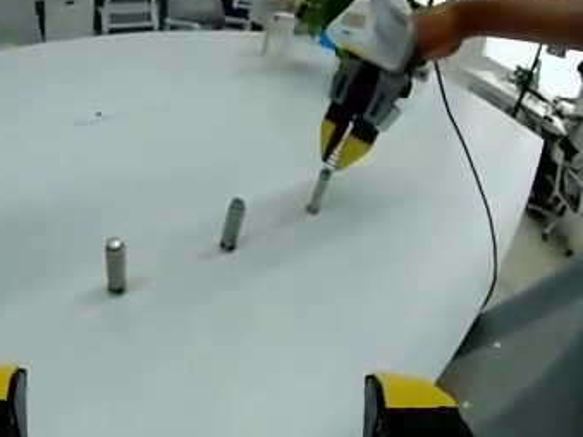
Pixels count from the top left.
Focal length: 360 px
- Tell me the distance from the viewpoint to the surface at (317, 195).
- approx. 43.4 cm
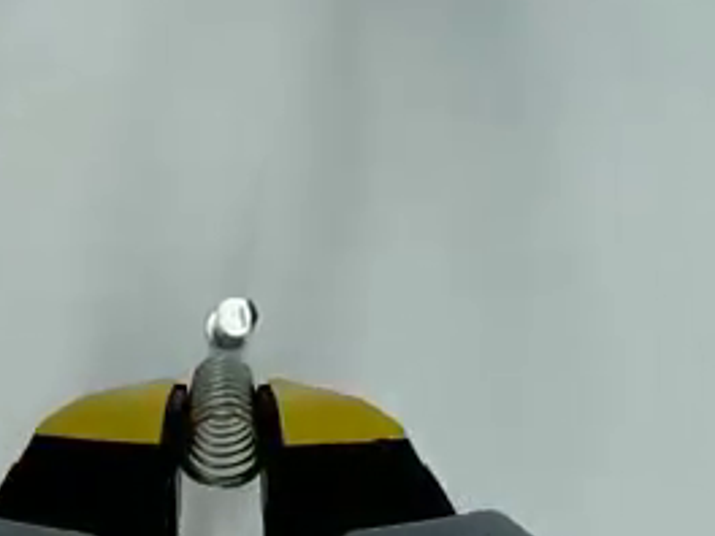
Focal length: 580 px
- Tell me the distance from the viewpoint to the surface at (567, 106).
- approx. 27.0 cm
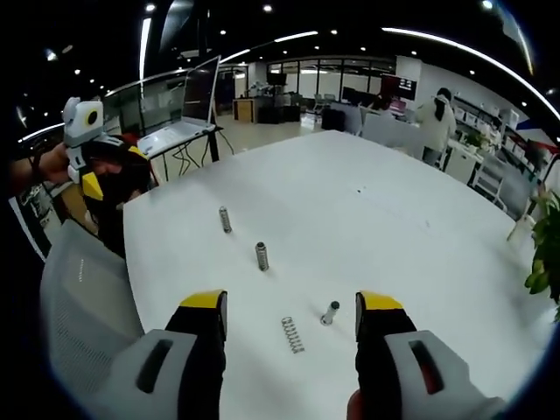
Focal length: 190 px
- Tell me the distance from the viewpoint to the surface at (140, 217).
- approx. 39.4 cm
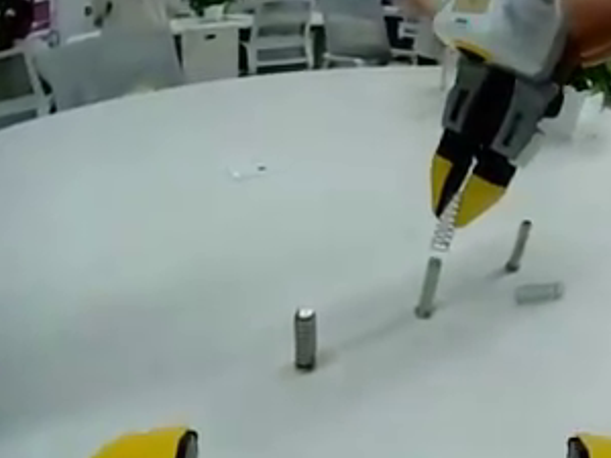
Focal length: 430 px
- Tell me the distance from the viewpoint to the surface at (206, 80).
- approx. 285.7 cm
